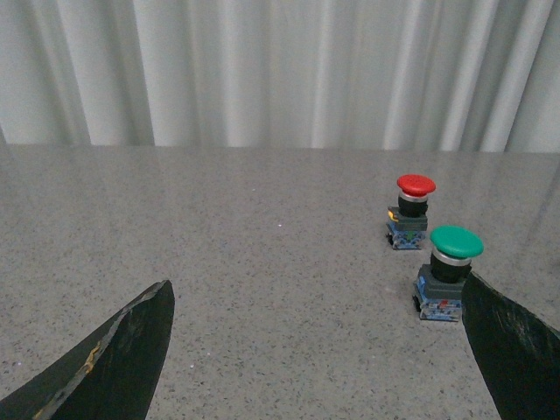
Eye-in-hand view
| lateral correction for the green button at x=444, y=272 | Right |
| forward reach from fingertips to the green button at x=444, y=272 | 13.1 cm |
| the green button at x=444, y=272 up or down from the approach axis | Down |
